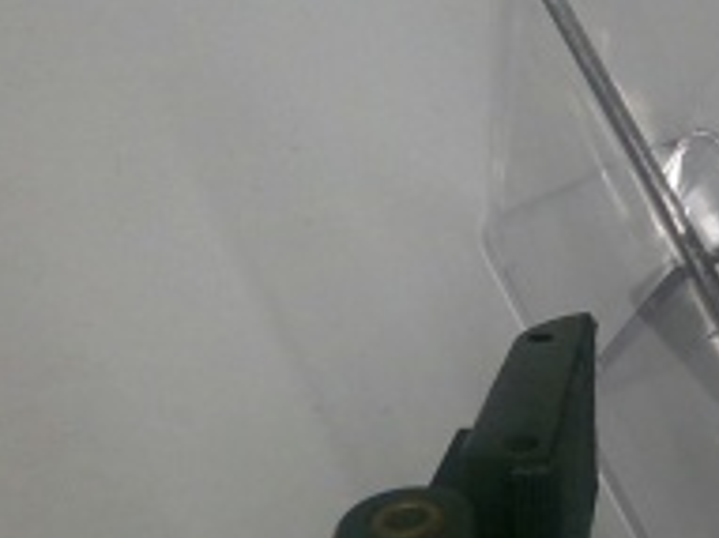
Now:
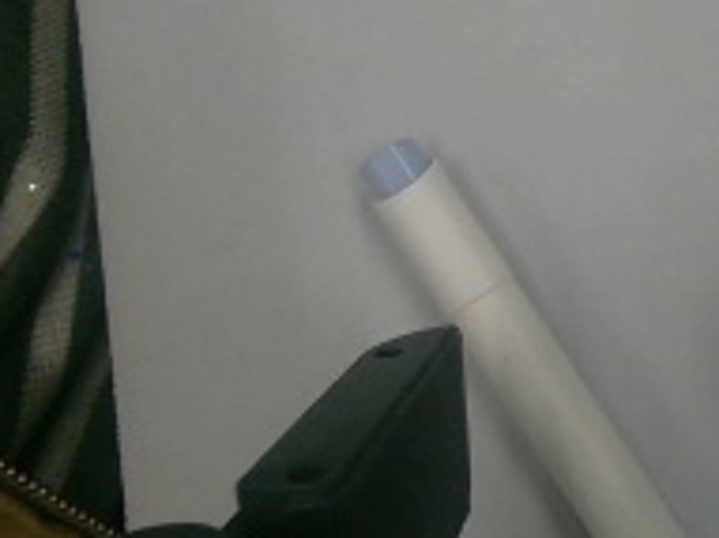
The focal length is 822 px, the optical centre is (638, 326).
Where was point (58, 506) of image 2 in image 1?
out of view
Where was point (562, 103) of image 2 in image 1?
out of view
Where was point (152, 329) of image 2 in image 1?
out of view
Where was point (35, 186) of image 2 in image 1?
out of view
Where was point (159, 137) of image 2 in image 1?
out of view
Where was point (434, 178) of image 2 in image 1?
out of view
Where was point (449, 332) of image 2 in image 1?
on the gripper
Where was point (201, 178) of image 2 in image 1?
out of view
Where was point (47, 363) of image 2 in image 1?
out of view
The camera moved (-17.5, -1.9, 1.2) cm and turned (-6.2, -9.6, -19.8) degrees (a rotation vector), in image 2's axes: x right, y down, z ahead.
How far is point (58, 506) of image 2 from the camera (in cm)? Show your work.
Same point in image 1: out of view, so can't triangulate
Estimated depth ~ 18.9 cm
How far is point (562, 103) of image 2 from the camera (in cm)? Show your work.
Same point in image 1: out of view, so can't triangulate
Estimated depth ~ 14.2 cm
